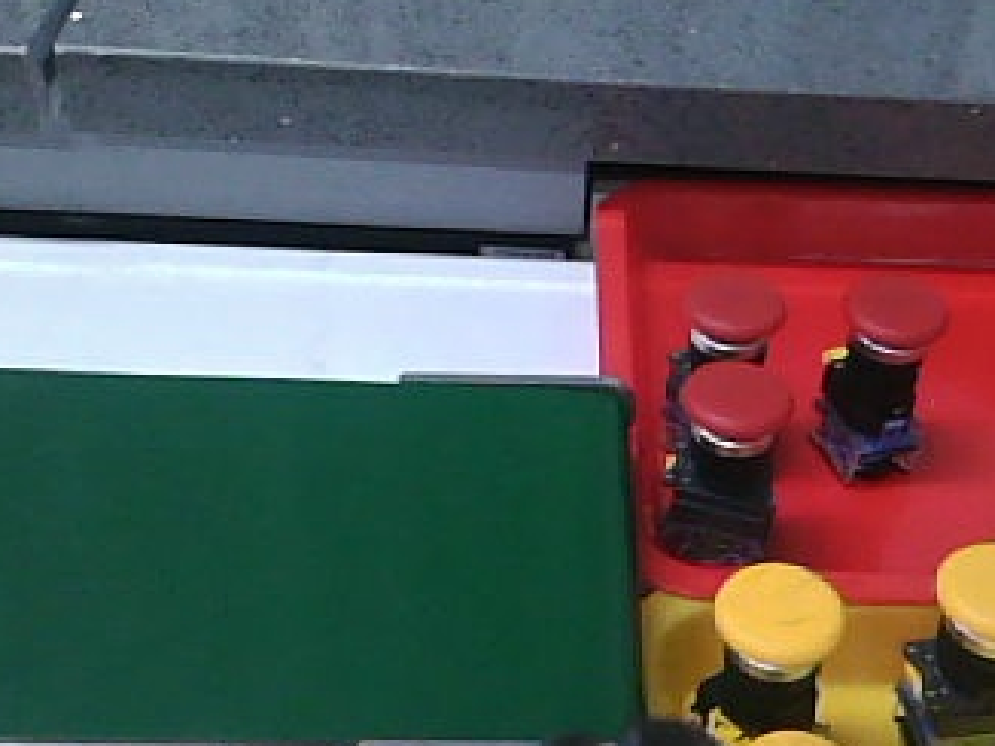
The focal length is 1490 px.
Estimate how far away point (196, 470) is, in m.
0.464
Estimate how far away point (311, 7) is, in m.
0.643
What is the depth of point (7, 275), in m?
0.647
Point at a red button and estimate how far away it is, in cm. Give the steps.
Pixel: (734, 397)
Endpoints: (680, 403), (792, 403)
Apparent span = 792 - 680 = 112 px
Actual span ≈ 3.7 cm
Distance = focal length × actual span / apparent span = 1490 × 3.7 / 112 = 49.2 cm
